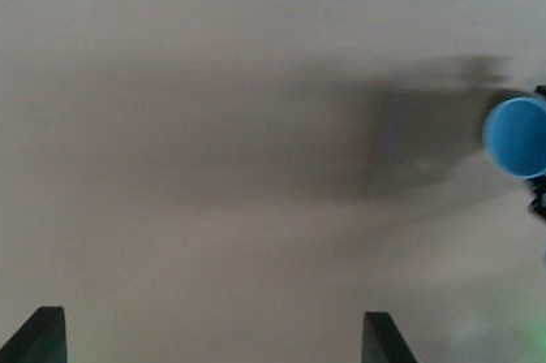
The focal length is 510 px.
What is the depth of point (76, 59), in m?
0.41
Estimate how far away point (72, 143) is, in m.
0.45
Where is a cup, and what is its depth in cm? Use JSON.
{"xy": [527, 137], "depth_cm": 49.6}
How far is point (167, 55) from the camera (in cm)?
43.1
